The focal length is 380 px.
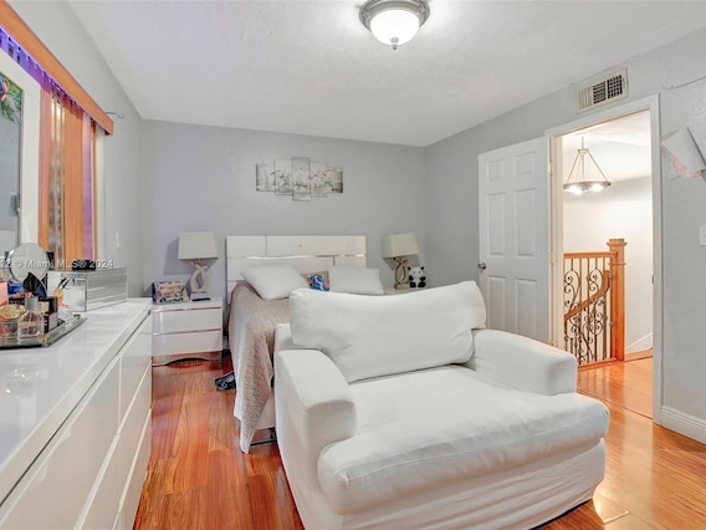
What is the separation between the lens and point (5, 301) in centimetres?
118

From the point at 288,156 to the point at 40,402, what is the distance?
12.9ft

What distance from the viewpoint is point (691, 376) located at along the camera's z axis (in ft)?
7.52

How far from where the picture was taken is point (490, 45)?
2417mm

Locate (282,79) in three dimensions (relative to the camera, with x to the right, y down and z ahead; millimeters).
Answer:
(-533, -1409, 2878)

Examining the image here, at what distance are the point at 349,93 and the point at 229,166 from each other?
5.39 feet

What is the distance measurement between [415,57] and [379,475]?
251 cm

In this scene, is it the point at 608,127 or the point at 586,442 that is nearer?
the point at 586,442

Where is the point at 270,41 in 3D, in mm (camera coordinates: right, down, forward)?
(-511, -1377, 2343)

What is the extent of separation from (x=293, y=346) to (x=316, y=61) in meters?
1.95

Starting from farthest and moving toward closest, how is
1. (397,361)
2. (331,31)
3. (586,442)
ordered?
(331,31) > (397,361) > (586,442)

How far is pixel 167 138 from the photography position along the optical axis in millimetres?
3881

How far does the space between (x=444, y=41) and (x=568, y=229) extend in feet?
12.4

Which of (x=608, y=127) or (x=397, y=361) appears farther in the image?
(x=608, y=127)

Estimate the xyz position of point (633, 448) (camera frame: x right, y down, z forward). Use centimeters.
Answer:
(158, 103, 215)

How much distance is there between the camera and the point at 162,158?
387cm

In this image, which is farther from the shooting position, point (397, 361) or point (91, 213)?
point (91, 213)

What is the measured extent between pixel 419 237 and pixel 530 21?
307cm

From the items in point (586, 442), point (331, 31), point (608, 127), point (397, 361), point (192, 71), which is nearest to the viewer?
point (586, 442)

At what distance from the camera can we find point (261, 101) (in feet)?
10.9

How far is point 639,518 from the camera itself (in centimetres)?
159

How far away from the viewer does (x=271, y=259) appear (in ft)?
13.7

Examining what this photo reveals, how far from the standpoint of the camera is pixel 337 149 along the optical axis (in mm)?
4565
